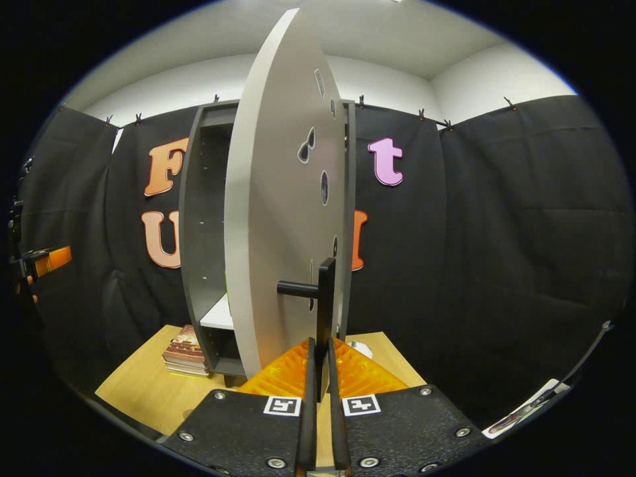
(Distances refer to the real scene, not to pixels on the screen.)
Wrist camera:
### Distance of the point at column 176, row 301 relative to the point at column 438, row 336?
58.9 centimeters

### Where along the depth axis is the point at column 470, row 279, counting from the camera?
32.7 centimeters

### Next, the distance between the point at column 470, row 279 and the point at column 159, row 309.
66.5 centimeters

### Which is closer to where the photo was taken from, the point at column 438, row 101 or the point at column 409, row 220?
The point at column 409, row 220

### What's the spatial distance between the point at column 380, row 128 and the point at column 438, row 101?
43.1 centimeters

